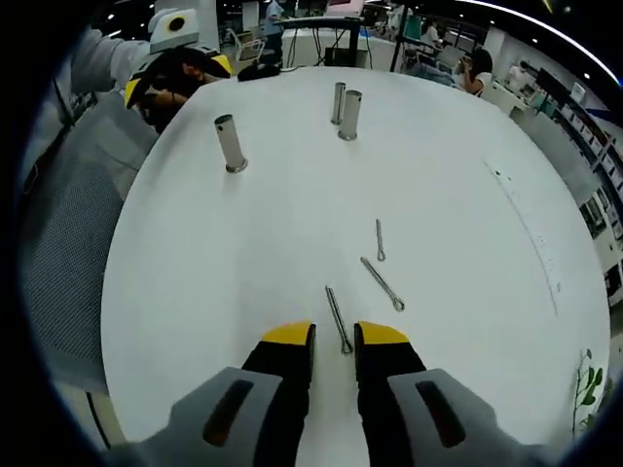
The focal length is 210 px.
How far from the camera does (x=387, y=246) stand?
168 mm

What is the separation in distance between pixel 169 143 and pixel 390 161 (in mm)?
340

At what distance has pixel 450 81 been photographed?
124.7 cm

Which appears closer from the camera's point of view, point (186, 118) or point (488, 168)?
point (488, 168)

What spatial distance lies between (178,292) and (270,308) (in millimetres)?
84

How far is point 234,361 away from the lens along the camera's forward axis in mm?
116

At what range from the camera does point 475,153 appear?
0.267 m

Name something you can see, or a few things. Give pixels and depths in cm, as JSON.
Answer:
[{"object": "cotter", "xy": [340, 319], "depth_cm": 13.7}, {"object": "spare cotters", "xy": [382, 282], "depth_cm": 15.1}]

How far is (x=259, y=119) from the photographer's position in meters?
0.266

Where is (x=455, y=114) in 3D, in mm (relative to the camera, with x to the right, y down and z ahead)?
(310, -285, 348)

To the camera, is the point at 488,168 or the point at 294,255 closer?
the point at 294,255

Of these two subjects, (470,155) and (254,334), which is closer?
(254,334)

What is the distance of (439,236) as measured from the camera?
17.6 cm

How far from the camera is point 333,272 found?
15.5 centimetres

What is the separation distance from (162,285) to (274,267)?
10.9 centimetres

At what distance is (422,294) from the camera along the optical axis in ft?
0.484

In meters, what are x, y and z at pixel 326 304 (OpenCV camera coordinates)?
(0.002, 0.050, 0.143)

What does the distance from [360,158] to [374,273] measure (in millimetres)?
138
